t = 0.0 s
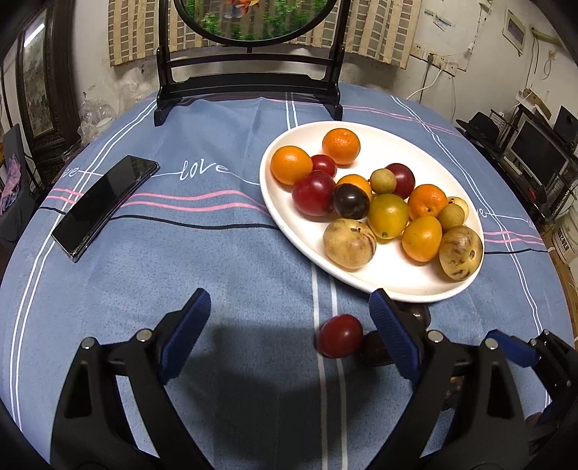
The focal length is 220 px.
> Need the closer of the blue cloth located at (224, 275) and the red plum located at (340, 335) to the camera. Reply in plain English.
I'd say the red plum.
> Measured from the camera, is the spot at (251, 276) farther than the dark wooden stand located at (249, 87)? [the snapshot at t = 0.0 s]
No
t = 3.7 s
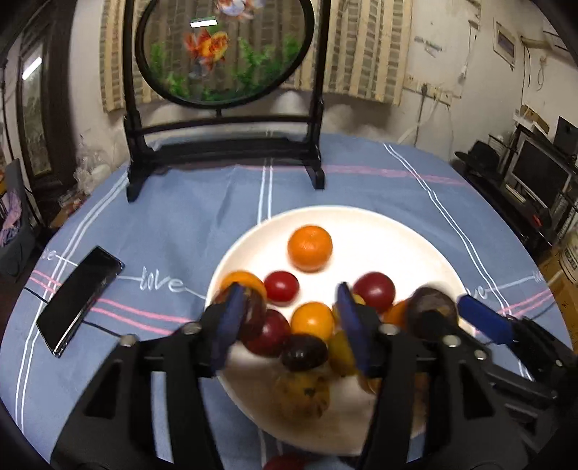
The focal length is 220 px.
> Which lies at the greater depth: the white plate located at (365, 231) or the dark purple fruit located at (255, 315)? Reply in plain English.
Farther: the white plate
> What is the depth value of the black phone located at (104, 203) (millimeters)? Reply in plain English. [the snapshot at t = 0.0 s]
Maybe 182 millimeters.
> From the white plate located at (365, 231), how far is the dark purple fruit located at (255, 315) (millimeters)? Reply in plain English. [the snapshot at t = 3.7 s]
About 174 millimeters apart.
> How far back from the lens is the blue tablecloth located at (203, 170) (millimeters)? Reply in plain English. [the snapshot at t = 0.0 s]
Roughly 214 millimeters.
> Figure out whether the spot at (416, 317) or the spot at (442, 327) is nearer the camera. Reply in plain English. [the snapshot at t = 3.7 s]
That's the spot at (442, 327).
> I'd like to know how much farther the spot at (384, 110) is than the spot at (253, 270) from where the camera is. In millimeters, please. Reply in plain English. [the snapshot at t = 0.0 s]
Around 256 millimeters deeper.
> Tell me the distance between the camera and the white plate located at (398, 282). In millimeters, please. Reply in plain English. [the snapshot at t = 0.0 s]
Roughly 164 millimeters from the viewpoint.
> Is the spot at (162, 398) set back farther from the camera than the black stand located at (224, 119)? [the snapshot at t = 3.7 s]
No
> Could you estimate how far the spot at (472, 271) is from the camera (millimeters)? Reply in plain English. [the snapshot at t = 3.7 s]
Somewhere near 225 millimeters.
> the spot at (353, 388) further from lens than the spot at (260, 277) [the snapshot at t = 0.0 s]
No
